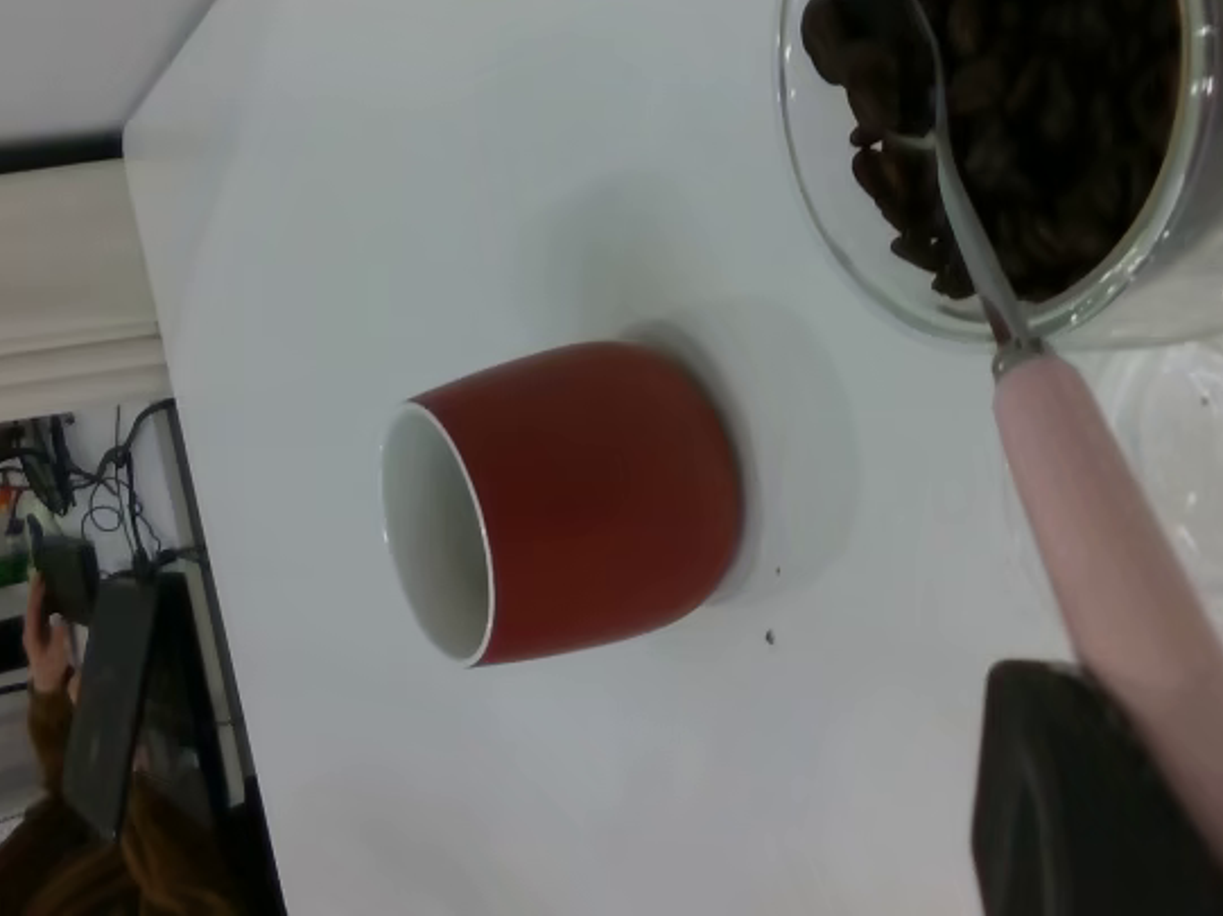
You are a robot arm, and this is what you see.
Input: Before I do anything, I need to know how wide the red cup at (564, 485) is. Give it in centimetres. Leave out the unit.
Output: 11.0
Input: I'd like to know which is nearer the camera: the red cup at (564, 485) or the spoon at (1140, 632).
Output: spoon
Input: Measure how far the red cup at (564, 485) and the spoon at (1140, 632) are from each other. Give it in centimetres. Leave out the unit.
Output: 26.5
